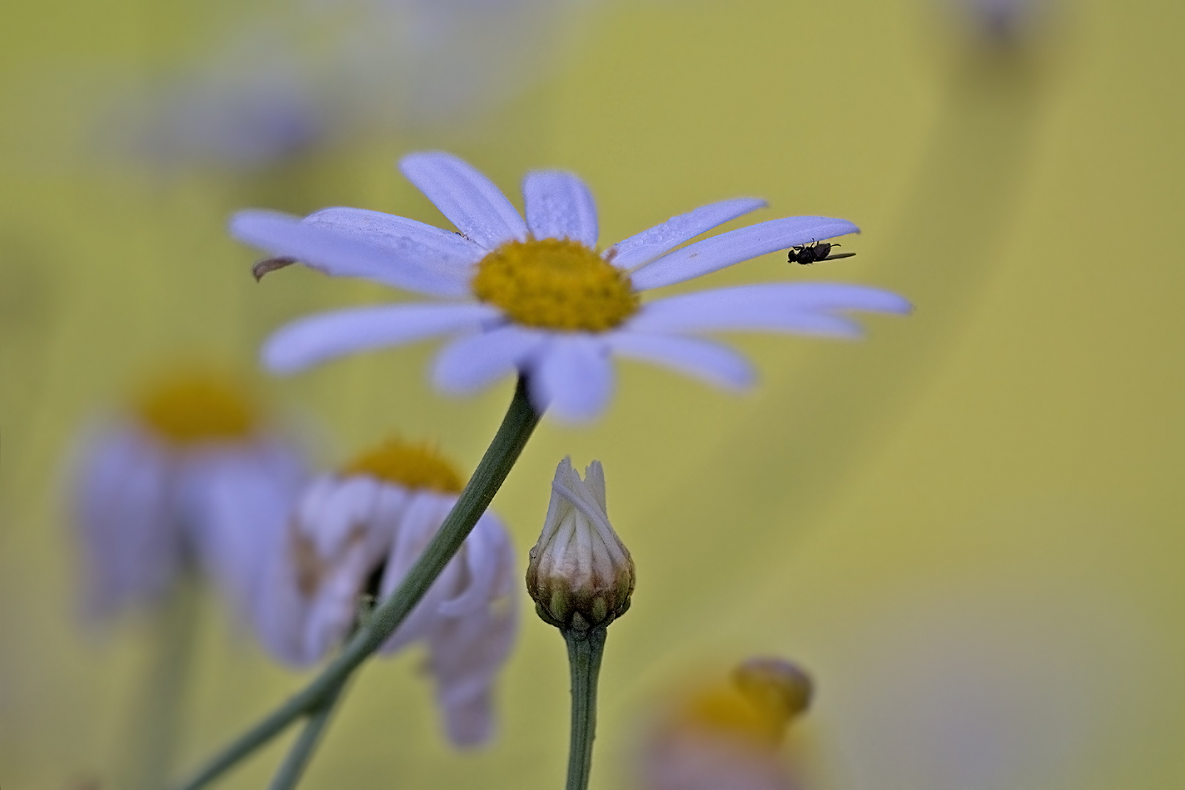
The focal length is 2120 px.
Tell me the distance from the viewpoint to the blurred yellow flower center @ [554, 286]. Report lengths in centimeters. Number only.
11.8
What's the z-distance of the white daisy flower @ [548, 284] from the camera? Report lengths in centimeters. Number only.
11.8
Looking at this picture, how long is the white daisy flower @ [548, 284]? Report lengths in centimeters. Number only.
3.5
